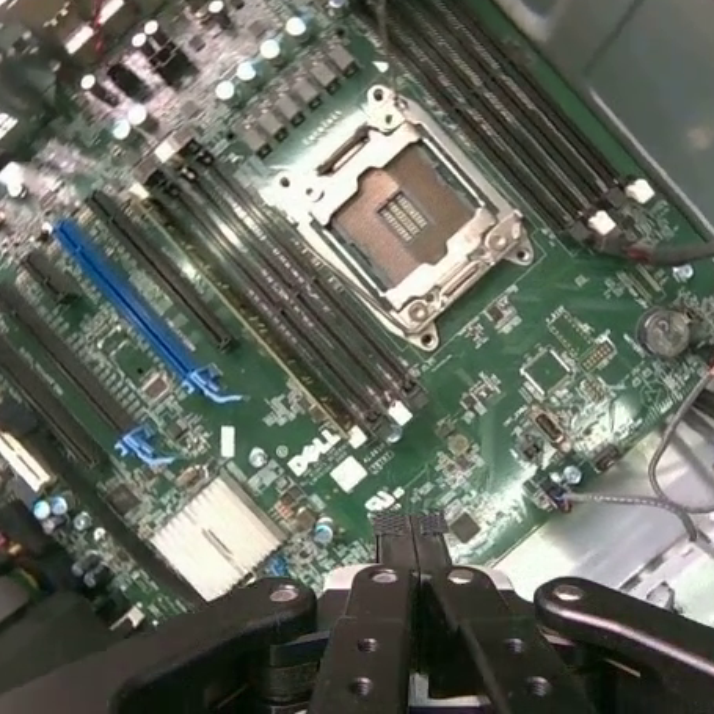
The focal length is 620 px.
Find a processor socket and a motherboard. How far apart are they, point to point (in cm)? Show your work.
Processor socket: pixel (399, 211), depth: about 27.2 cm
Motherboard: pixel (294, 289), depth: about 27.3 cm
Offset across the image: about 5.8 cm
Depth offset = 27.3 - 27.2 = 0.1 cm
Straight-line distance = sqrt(offset across the image^2 + depth offset^2) = sqrt(5.8^2 + 0.1^2) = 5.8 cm
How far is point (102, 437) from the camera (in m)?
0.284
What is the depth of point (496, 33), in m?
0.268
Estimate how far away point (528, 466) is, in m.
0.276
